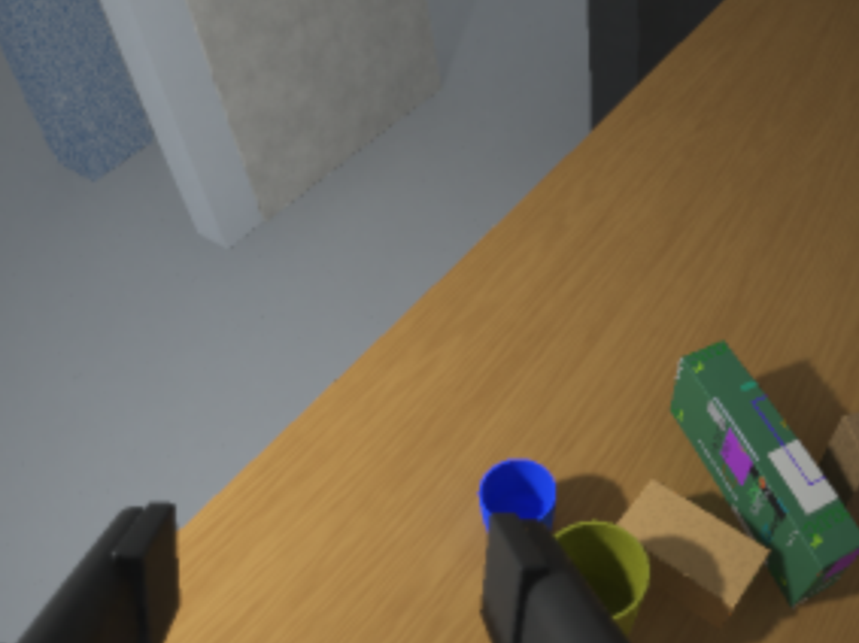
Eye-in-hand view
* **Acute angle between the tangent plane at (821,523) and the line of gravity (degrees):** 90 degrees
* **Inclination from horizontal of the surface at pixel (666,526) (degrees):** 0 degrees
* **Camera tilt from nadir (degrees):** 44 degrees
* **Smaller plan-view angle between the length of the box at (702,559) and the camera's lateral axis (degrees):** 43 degrees
